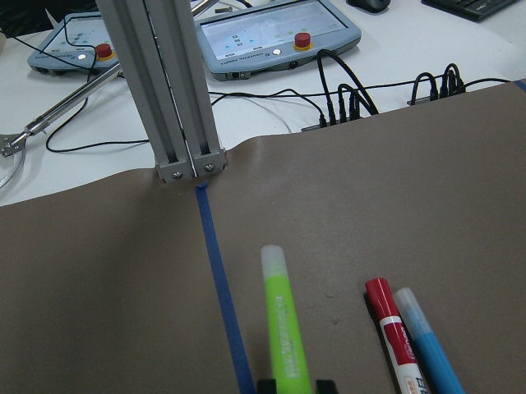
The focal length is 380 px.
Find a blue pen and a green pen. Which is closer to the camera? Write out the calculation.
Blue pen: at (440, 373), depth: about 24.1 cm
Green pen: at (288, 356), depth: about 18.3 cm
Comparison: 18.3 < 24.1
Closer to the camera: green pen
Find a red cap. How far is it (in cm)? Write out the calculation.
Pixel: (379, 291)
Edges: (374, 279), (387, 316)
Apparent size = sqrt((387 - 374)^2 + (316 - 279)^2) = 39 px
Real size: about 2.9 cm
Distance from the camera = focal length * real size / apparent size = 380 * 2.9 / 39 = 28.3 cm
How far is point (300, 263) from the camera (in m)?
0.316
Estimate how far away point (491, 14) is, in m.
0.796
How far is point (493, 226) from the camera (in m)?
0.326
